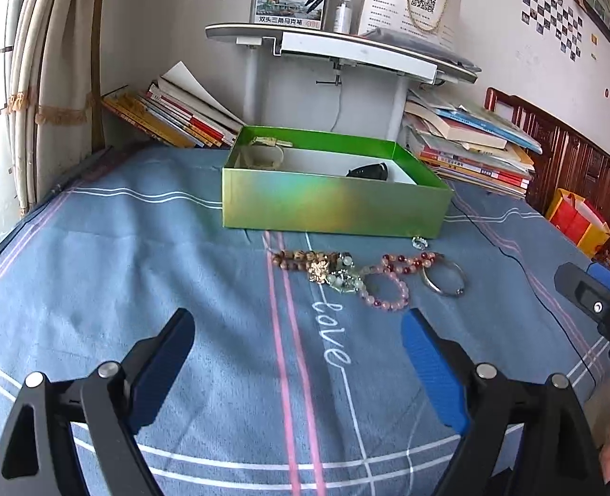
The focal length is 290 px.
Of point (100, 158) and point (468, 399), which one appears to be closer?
point (468, 399)

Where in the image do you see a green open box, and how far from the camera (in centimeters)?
(334, 206), 31.7 centimeters

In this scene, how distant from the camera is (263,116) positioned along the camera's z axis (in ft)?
2.122

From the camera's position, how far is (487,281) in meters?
0.301

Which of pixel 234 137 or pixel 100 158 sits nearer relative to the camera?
pixel 100 158

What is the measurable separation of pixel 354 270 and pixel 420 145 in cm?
43.8

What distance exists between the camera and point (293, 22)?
1.329 ft

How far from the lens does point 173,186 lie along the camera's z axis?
1.258 ft

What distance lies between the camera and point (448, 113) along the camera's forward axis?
45.5cm

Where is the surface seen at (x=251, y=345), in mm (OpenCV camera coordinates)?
(-39, 73, 204)

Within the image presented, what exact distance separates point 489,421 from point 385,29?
1.709 ft

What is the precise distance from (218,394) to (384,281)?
0.188 m

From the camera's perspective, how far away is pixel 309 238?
12.95 inches

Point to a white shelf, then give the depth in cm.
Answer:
[344, 50], 33.9 cm

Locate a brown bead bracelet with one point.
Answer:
(301, 259)

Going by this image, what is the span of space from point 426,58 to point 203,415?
515 millimetres

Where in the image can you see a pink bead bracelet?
(386, 294)

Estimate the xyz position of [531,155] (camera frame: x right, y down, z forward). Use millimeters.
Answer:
(795, -308, 749)

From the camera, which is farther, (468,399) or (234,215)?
(234,215)

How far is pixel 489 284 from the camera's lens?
29.7 centimetres

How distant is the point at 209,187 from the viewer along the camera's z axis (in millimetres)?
401

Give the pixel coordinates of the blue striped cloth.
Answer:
(154,263)

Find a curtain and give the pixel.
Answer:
(55,74)
